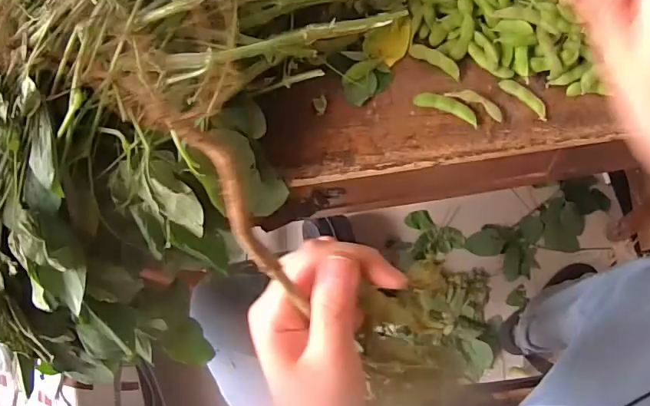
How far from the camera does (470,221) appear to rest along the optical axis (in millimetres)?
1139

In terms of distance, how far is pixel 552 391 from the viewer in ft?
1.668

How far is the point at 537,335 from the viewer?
2.814 feet

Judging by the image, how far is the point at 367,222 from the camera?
1.181m

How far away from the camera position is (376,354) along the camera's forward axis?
26.6cm

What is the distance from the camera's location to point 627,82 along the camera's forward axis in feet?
0.623

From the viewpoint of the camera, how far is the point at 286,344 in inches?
8.61

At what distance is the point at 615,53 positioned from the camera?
193 mm

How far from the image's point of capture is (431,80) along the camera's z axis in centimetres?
38.5
